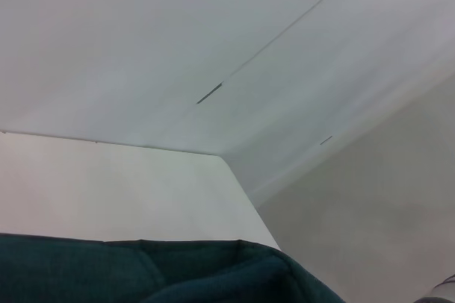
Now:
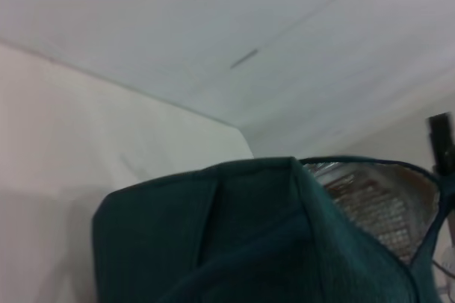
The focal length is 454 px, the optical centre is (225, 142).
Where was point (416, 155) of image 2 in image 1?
[410, 151]
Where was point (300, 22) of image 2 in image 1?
[260, 54]
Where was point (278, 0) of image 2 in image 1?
[231, 39]
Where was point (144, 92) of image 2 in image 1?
[111, 142]
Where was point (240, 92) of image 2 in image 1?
[214, 125]
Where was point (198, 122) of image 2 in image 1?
[174, 160]
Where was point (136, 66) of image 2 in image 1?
[96, 122]
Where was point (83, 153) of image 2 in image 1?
[43, 227]
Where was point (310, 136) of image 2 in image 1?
[298, 149]
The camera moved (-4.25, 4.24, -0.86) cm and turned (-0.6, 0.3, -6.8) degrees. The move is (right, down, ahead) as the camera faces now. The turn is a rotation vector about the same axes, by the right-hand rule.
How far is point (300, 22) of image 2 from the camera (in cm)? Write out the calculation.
Match in image 1: (260, 54)
Lens distortion: small
Without the rotation = (260, 54) rotated by (0.6, -0.3, 6.8) degrees = (268, 54)
Disparity in x = 268 - 300 = -32 px
Pixels from centre = 268 - 225 = 43 px
Depth = (focal length · move right - pixels from centre · move ahead) / disparity = (454 · (-4.25) - 43 · (-0.86)) / (-32) = (-1929.5 - (-36.98)) / (-32) = -1892.52 / (-32) = 59.1 cm
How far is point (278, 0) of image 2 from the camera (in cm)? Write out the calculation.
Match in image 1: (231, 39)
Lens distortion: small
Without the rotation = (231, 39) rotated by (0.6, -0.3, 6.8) degrees = (241, 35)
Disparity in x = 241 - 278 = -37 px
Pixels from centre = 241 - 225 = 16 px
Depth = (focal length · move right - pixels from centre · move ahead) / disparity = (454 · (-4.25) - 16 · (-0.86)) / (-37) = (-1929.5 - (-13.76)) / (-37) = -1915.74 / (-37) = 51.8 cm
